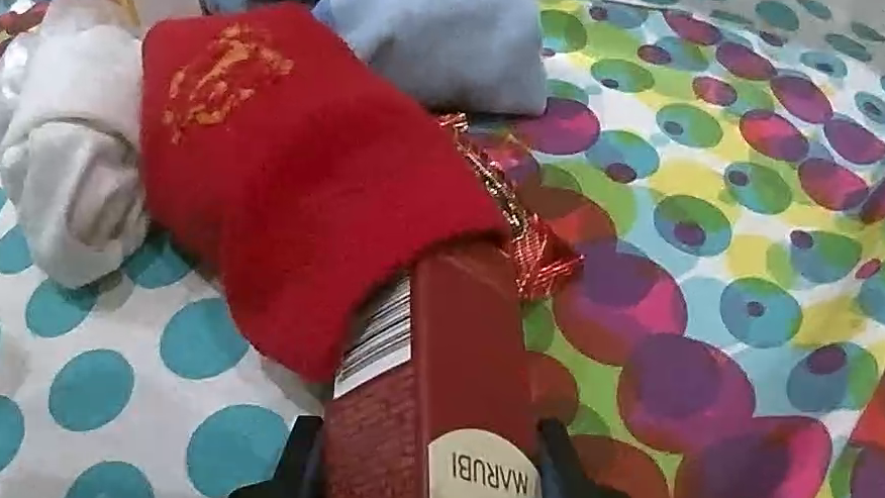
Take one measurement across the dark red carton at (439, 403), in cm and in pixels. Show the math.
True span: about 3.7 cm
Opposite edges: (324, 408), (532, 399)
Span in the image = sqrt((532 - 324)^2 + (408 - 399)^2) = 208 px
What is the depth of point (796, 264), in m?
0.159
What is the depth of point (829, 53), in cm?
23.4
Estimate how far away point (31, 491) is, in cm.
12.2
